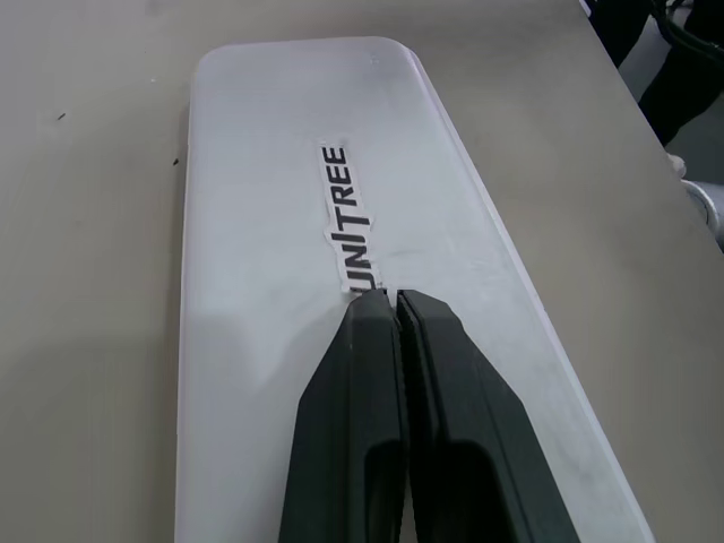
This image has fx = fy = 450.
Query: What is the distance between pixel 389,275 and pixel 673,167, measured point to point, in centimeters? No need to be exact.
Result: A straight line from pixel 389,275 to pixel 673,167 would be 14 centimeters long.
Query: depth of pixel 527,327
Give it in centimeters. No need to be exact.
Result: Pixel 527,327 has a depth from the camera of 10 centimeters.
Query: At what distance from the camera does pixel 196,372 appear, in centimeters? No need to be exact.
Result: In camera coordinates, pixel 196,372 has a depth of 9 centimeters.
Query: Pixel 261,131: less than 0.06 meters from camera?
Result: No
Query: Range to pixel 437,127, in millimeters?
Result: The depth of pixel 437,127 is 143 millimeters.
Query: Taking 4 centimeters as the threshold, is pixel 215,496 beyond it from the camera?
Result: Yes
